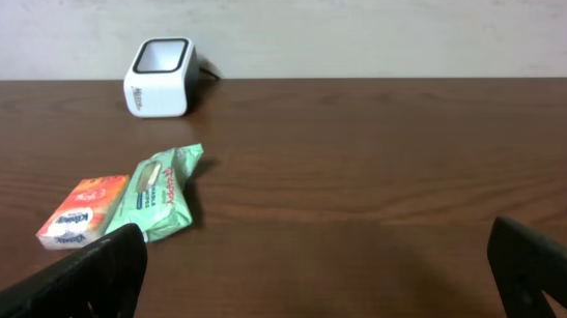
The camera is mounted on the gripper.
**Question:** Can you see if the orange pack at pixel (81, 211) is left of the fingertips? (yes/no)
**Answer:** yes

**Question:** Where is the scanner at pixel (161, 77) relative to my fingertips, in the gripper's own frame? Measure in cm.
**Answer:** You'd move 21 centimeters to the left, 6 centimeters down and 38 centimeters forward.

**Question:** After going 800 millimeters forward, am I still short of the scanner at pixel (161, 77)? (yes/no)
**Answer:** no

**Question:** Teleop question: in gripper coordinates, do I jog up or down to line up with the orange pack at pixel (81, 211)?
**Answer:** Go down.

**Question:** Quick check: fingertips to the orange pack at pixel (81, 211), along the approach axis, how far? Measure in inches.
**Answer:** About 6 inches.

